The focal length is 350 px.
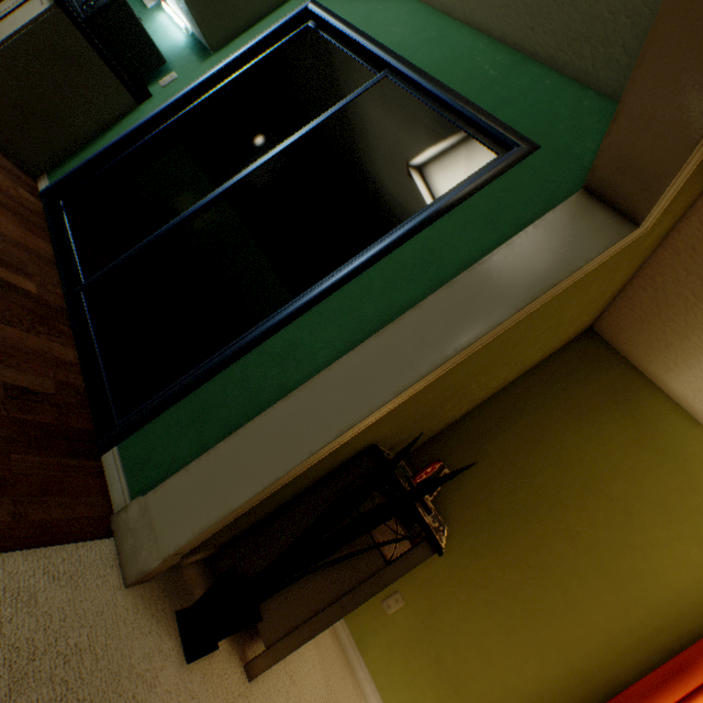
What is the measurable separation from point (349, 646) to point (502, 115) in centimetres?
293

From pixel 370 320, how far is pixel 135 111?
2.35 metres

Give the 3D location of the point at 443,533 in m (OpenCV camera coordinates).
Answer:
(0.45, 0.89, 1.72)

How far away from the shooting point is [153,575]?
124 cm

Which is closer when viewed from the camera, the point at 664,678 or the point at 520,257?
the point at 520,257

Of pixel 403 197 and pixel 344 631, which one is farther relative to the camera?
pixel 403 197

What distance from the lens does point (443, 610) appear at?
2062 mm

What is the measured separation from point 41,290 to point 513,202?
7.20 feet

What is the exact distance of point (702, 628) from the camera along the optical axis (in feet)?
5.79

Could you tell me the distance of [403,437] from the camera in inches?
75.3

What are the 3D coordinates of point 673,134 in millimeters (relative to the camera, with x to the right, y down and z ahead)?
(846, -570, 923)

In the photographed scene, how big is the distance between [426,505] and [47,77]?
124 inches

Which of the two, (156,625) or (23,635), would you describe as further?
(156,625)

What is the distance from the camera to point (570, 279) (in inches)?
47.7

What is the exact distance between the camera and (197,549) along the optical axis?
1.40 meters

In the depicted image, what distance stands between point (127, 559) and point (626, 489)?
251 centimetres

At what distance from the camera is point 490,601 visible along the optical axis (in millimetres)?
2020

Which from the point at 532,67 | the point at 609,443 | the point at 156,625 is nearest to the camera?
the point at 156,625

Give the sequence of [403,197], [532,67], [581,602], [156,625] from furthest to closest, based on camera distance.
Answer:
[403,197] → [581,602] → [532,67] → [156,625]

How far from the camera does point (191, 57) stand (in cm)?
241

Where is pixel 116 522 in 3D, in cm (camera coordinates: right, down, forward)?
(-85, 62, 128)

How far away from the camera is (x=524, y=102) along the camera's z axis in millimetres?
1514

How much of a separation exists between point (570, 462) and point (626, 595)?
69 cm
